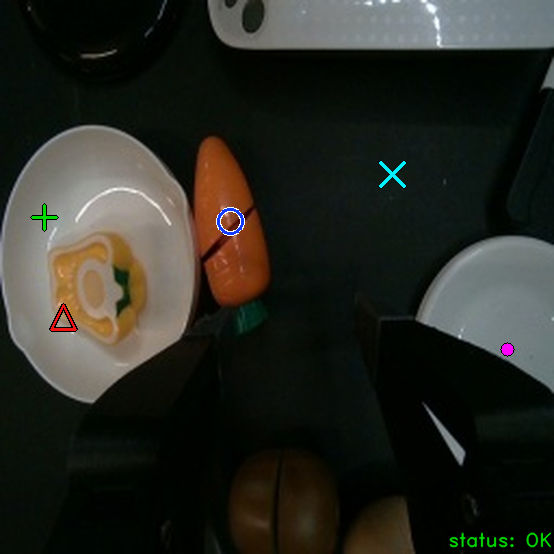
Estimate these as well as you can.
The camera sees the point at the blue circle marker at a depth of 175 millimeters.
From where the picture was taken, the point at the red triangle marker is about 204 millimeters away.
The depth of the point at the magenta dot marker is 195 millimeters.
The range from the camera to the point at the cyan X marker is 204 millimeters.
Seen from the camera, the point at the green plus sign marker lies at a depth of 205 millimeters.
